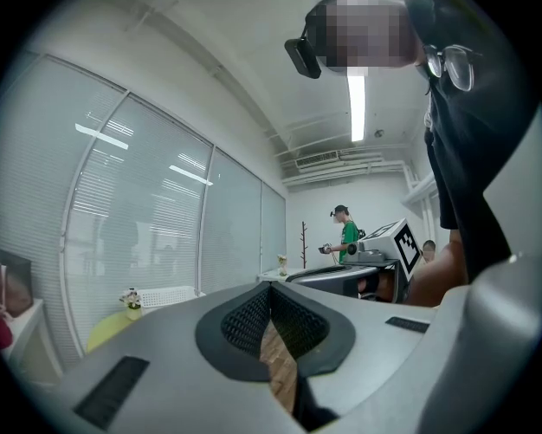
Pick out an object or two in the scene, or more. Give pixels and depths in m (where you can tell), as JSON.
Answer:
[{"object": "white basket", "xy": [170, 297], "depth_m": 0.611}, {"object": "green shirt", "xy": [347, 239]}]

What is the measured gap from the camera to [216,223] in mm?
1345

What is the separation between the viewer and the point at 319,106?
1756 millimetres

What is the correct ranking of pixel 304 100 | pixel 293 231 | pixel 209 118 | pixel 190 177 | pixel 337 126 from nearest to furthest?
pixel 190 177, pixel 209 118, pixel 304 100, pixel 337 126, pixel 293 231

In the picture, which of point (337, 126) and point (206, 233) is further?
point (337, 126)

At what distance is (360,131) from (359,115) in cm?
28.7

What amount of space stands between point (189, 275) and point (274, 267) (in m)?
1.600

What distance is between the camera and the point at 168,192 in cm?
92.8

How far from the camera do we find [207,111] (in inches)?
49.94

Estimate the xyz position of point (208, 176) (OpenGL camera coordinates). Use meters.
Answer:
(-0.671, 0.439, -1.289)

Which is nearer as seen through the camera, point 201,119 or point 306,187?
point 201,119

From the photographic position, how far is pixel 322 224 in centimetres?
281.4

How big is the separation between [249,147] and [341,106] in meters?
1.727

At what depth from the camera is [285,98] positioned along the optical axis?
65.78 inches

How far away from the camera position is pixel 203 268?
3.719 ft

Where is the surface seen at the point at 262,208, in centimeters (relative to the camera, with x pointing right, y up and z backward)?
(-13.9, 14.7, -220.5)

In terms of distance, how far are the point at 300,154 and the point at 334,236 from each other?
6.770 feet

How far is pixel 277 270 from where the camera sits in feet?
6.985
